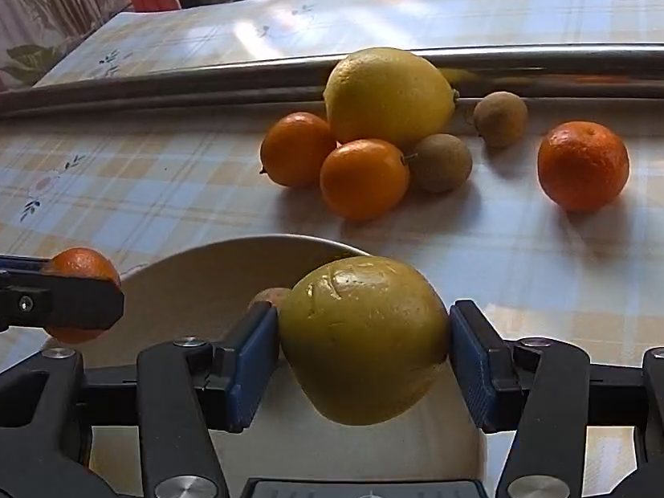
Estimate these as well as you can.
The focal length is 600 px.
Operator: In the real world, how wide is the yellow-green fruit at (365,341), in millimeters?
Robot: around 37 millimeters
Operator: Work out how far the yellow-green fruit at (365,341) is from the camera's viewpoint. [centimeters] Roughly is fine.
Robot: around 12 centimeters
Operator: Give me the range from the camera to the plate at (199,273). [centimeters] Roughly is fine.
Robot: around 25 centimeters
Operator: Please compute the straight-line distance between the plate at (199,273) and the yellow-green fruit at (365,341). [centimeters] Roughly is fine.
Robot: around 15 centimeters
